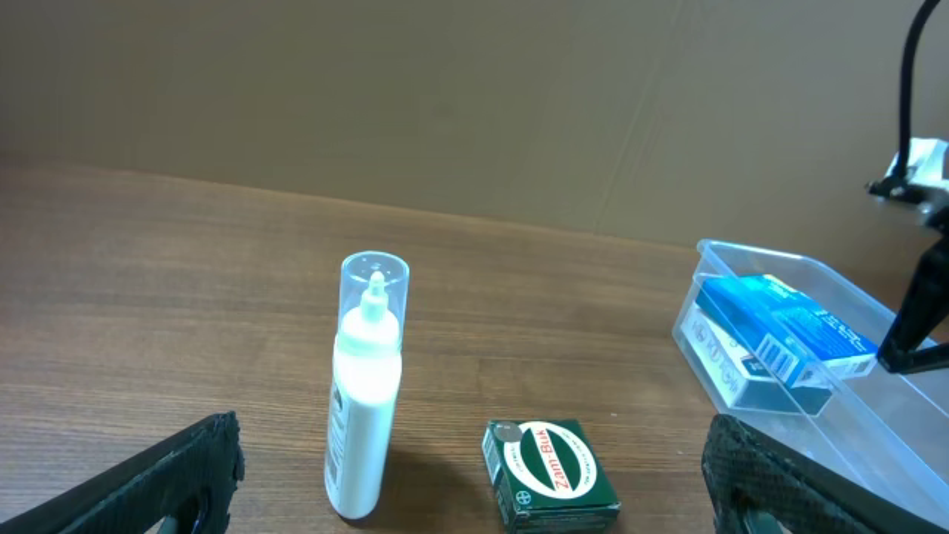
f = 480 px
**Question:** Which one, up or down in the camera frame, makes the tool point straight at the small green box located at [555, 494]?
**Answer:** Down.

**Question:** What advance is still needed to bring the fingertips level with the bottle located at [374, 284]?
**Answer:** 3.9 inches.

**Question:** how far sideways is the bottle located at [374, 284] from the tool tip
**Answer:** Left 1.6 inches.

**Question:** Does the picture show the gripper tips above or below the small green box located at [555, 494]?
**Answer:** Above.

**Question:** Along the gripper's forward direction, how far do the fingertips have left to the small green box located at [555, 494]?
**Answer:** 4.3 inches.

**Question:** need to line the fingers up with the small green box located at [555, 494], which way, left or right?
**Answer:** Right.

